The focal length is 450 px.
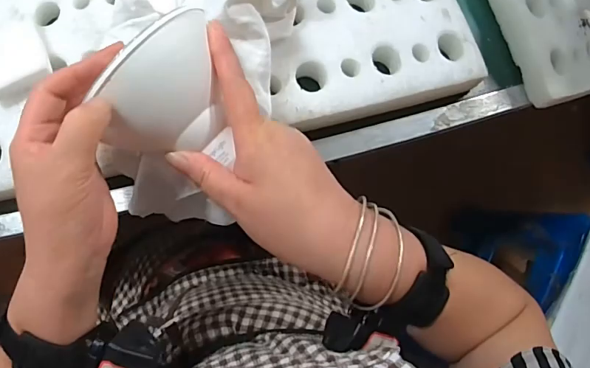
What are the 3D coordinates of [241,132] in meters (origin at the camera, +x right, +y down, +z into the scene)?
(-0.032, -0.030, 0.269)

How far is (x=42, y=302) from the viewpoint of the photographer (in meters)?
0.22

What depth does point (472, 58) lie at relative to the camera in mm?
385

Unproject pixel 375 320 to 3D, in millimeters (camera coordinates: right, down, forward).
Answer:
(62, 94, 310)

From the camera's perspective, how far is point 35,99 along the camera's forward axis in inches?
8.80

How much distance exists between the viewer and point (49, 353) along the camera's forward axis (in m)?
0.23

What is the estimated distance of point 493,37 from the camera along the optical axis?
0.43m

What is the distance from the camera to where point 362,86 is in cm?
36.9

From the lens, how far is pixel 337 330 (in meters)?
0.31

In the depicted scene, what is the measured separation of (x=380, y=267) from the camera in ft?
0.91

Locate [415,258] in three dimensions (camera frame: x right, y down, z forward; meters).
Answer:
(0.082, 0.048, 0.291)

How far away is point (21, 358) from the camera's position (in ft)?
0.74
